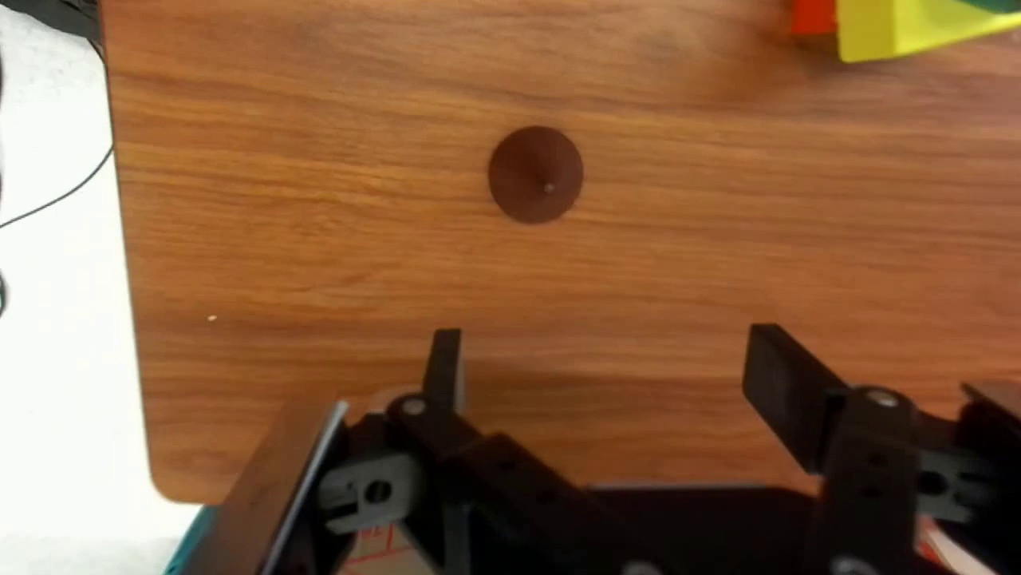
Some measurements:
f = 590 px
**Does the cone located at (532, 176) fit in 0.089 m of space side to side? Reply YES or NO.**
YES.

